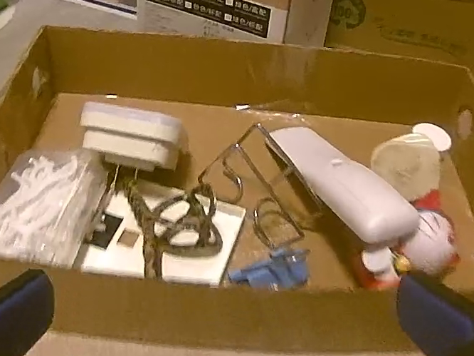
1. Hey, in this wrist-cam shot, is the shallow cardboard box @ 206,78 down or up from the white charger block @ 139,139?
Up.
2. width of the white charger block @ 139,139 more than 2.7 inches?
No.
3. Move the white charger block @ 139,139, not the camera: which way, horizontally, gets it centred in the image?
Right.
